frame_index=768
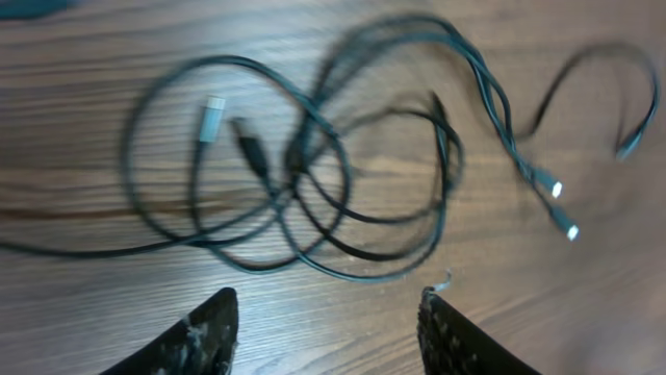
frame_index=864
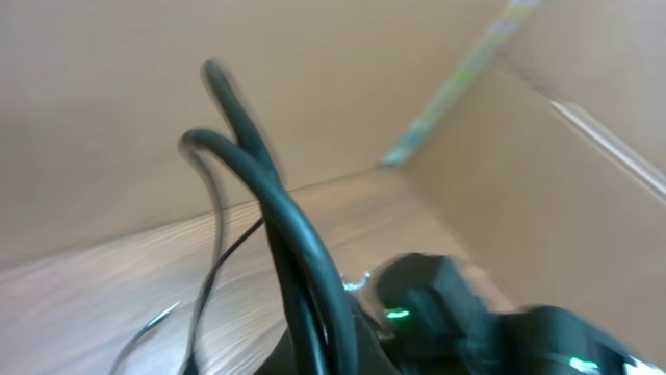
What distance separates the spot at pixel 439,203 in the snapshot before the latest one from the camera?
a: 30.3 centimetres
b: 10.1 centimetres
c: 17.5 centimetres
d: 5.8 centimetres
a
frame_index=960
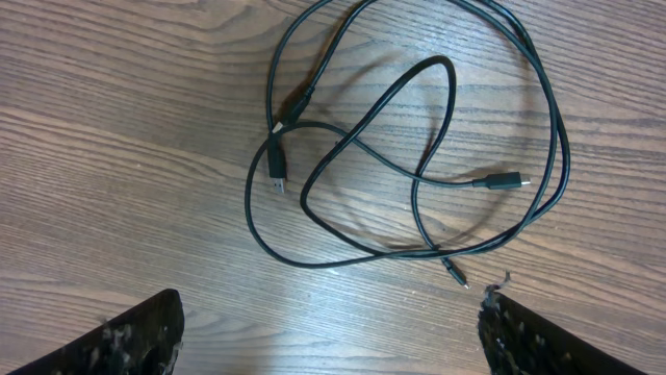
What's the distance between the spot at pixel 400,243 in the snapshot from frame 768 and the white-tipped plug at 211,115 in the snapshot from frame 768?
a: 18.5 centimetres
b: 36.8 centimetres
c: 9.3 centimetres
a
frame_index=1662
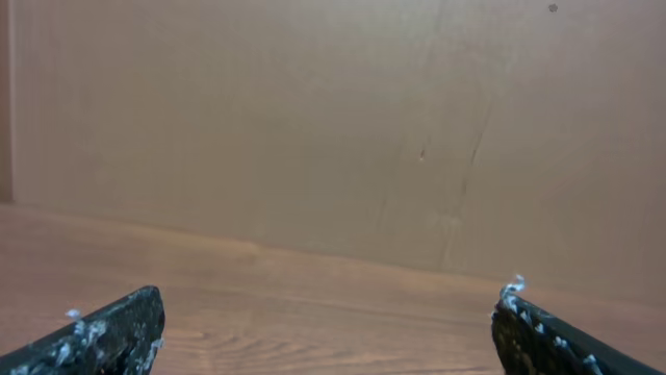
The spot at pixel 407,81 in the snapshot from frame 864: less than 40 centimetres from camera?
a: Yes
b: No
b
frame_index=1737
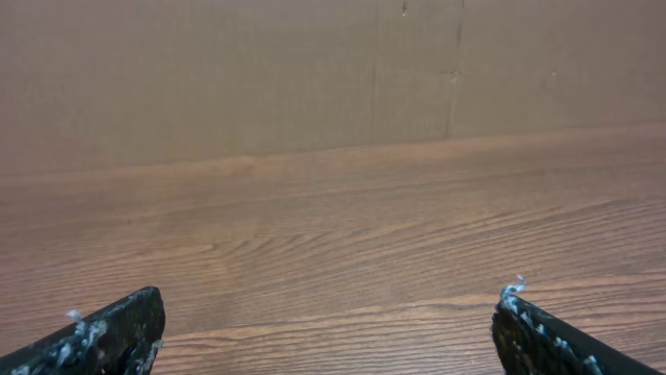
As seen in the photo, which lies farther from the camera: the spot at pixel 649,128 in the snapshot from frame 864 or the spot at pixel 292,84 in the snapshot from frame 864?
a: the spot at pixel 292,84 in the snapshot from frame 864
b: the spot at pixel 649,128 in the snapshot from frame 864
b
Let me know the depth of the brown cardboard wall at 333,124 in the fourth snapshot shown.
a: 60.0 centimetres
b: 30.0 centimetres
a
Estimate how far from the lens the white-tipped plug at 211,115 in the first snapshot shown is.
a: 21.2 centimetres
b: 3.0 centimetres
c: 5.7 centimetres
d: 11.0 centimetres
a
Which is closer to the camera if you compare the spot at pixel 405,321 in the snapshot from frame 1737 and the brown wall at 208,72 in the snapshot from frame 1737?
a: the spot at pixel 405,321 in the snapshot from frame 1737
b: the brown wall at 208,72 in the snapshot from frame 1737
a
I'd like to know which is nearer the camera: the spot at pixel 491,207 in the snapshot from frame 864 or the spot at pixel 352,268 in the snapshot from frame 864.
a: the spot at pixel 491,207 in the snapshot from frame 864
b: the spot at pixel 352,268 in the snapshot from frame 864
b
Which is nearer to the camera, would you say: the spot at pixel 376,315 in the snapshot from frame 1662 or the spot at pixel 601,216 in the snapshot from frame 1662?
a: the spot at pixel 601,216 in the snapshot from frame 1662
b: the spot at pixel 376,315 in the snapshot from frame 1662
b
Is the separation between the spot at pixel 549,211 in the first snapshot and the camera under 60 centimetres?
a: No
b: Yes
b
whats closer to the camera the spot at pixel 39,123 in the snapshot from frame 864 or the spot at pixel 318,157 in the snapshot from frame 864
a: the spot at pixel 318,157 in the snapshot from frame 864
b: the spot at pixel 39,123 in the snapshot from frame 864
b
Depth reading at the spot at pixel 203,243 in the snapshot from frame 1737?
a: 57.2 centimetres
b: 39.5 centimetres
b
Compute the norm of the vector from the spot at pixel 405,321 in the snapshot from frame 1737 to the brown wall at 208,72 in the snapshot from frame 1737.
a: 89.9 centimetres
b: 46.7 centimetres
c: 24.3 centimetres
b
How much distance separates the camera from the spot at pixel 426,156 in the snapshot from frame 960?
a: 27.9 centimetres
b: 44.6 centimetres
a
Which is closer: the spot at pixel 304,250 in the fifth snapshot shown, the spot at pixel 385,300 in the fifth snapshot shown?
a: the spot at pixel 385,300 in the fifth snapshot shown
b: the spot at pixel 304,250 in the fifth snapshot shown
a
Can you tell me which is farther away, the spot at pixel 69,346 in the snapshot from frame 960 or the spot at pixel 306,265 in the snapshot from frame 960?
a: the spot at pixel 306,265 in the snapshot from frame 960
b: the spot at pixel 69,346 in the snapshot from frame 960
a
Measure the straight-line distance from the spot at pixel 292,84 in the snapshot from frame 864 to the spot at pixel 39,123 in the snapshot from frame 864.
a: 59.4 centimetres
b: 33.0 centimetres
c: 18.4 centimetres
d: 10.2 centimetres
b
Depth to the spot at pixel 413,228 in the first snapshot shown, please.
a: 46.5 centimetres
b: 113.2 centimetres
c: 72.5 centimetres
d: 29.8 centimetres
d
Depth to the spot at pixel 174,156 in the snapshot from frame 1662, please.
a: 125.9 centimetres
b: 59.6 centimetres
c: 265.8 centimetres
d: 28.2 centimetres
b
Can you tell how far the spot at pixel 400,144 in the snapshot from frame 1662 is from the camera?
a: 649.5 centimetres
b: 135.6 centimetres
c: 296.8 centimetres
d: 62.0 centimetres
d
